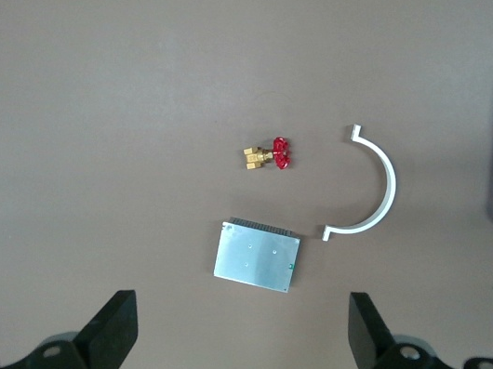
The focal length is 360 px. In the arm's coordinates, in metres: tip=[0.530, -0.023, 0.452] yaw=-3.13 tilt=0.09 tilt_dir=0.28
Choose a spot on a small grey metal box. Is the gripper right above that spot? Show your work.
Small grey metal box: at (257, 256)
Spot straight below the gripper: (282, 182)
Error right in the image ≈ -0.042 m
Error up in the image ≈ -0.121 m
Image right, in the arm's axes = (cos(yaw), sin(yaw)) = (cos(-3.13), sin(-3.13)) = (-1.000, -0.012)
Image up, in the arm's axes = (-sin(yaw), cos(yaw)) = (0.012, -1.000)
Move = error right × image right + error up × image up = -0.042 × (-1.000, -0.012) + (-0.121) × (0.012, -1.000) = (0.041, 0.122) m
New position = tip + move = (0.530, -0.023) + (0.041, 0.122) = (0.571, 0.099) m
Distance to move = √(0.041² + 0.122²) = 0.129 m
Lined up (within 0.02 m)? 0.129 ≥ 0.02, so no
